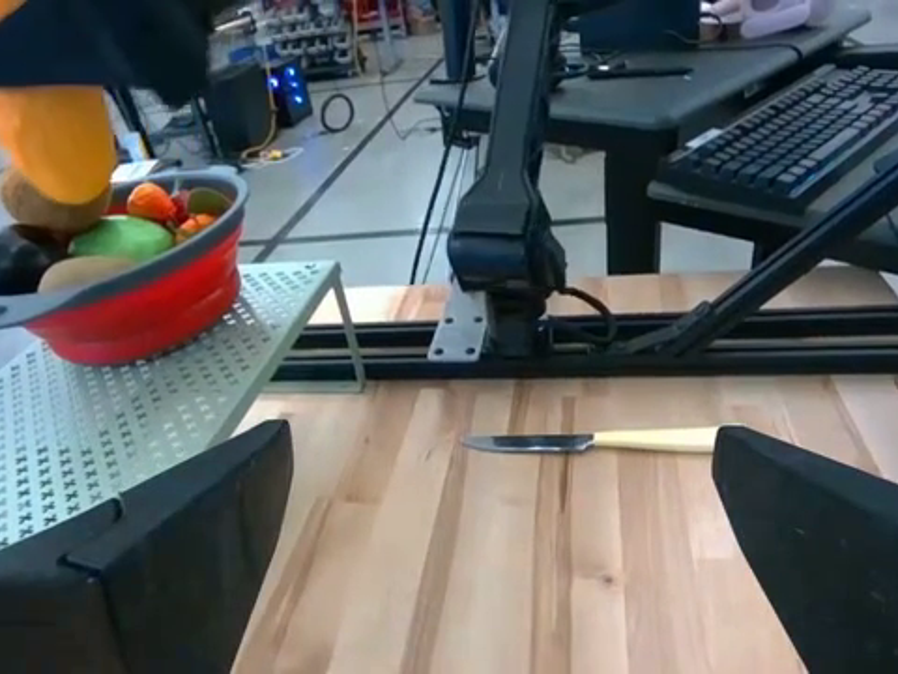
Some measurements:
50 cm forward along the gripper axis — would that still leave it short of the brown fuzzy kiwi at (68,218)?
A. Yes
B. No
B. No

Can you tell how far the pale handle at (689,440) is from the camera?
A. 128.5 cm
B. 45.4 cm
C. 76.4 cm
D. 216.2 cm
B. 45.4 cm

What is the current distance between the fingertips and the fruit at (128,236)?
A. 40.1 cm
B. 101.6 cm
C. 63.8 cm
A. 40.1 cm

Operator check: the pale handle at (689,440) left or right of TCP?
A. left
B. right
B. right

Which way is the brown fuzzy kiwi at (68,218) from the fingertips, left or right, and how far?
A. 26.6 cm to the left
B. 26.6 cm to the right
A. 26.6 cm to the left

